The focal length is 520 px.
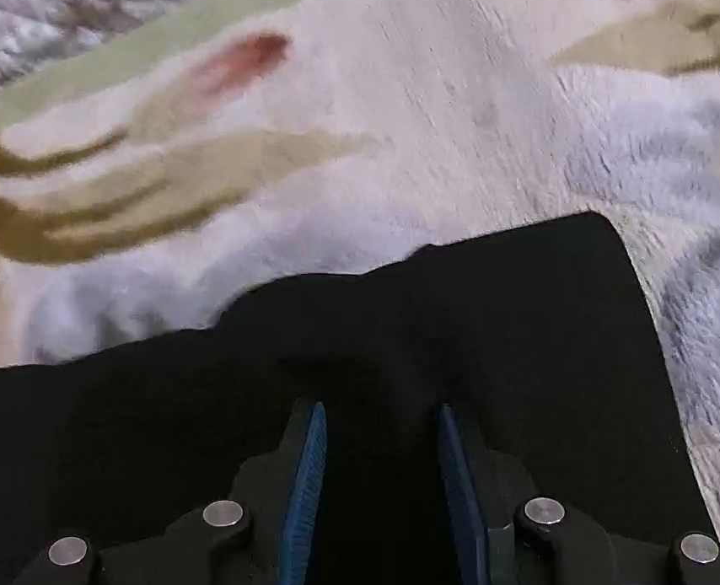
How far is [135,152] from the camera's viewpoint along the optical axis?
9.49 inches

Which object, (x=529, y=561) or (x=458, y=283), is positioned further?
(x=458, y=283)

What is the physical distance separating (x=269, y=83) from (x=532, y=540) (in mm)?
230

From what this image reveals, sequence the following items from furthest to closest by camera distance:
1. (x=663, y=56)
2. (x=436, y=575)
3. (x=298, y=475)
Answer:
(x=663, y=56)
(x=436, y=575)
(x=298, y=475)

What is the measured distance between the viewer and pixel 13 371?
171mm

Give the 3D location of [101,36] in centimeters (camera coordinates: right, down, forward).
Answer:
(-20.8, -20.2, 34.1)

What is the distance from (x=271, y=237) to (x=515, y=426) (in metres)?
0.114

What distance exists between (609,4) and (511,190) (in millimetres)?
137

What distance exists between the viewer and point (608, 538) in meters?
0.069

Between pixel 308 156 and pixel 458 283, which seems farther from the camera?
pixel 308 156

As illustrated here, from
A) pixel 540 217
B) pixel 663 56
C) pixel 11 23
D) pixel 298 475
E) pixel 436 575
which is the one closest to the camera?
pixel 298 475

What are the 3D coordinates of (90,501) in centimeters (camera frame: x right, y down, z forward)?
(-8.4, 6.5, 13.7)

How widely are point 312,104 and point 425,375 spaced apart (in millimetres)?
142

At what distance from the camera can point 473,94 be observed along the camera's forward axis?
205mm

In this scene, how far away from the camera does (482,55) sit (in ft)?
0.694

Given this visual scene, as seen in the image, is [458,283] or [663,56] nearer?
[458,283]

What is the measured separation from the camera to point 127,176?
0.763 ft

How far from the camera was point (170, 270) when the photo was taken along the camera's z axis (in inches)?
7.68

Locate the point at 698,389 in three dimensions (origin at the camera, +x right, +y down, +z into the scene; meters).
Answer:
(0.098, 0.029, 0.126)

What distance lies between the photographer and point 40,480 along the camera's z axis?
14.2 centimetres

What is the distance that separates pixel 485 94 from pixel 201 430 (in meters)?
0.169

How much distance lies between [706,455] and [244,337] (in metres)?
0.141

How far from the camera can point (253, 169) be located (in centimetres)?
21.2
